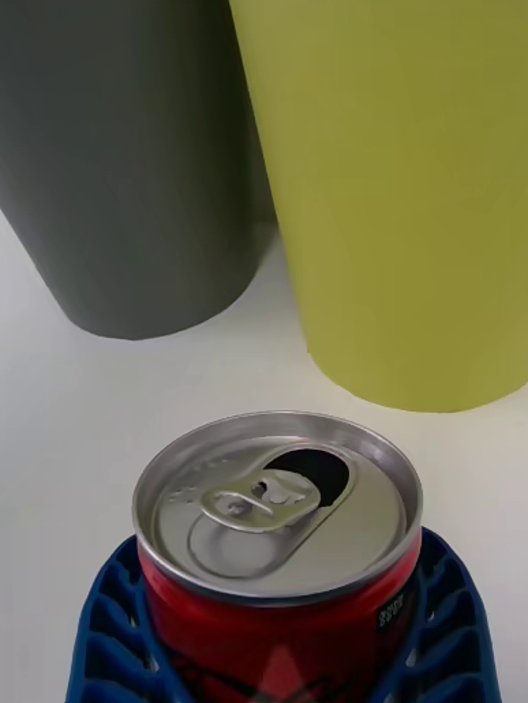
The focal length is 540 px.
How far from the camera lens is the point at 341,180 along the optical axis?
21.2 centimetres

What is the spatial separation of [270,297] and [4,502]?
0.22m

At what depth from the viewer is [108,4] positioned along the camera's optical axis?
23.1cm

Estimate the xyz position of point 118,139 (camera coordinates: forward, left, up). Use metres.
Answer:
(0.276, 0.074, 0.108)

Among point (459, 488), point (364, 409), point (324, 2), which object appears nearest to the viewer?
point (324, 2)

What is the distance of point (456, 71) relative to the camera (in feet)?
0.54

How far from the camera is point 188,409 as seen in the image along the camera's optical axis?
32.4 cm

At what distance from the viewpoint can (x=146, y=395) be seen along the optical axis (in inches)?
13.26

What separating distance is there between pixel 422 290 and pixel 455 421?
0.303ft

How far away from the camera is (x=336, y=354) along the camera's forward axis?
30.3cm

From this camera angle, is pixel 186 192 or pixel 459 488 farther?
pixel 186 192

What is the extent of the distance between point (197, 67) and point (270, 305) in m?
0.17

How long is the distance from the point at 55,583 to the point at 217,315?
8.00 inches

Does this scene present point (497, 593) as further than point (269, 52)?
Yes

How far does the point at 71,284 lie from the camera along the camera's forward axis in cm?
35.3

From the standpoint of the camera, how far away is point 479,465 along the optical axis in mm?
270

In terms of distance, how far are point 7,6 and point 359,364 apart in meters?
0.23

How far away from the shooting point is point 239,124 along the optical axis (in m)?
0.33

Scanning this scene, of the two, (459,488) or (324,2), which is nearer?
(324,2)

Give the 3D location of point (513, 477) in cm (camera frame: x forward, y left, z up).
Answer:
(26.2, -12.5, -6.3)

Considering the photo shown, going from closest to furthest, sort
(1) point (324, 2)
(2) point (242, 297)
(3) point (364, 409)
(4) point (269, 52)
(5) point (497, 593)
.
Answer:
(1) point (324, 2) → (4) point (269, 52) → (5) point (497, 593) → (3) point (364, 409) → (2) point (242, 297)

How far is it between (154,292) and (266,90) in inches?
6.54

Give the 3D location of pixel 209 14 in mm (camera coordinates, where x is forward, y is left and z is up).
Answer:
(265, 27, 167)
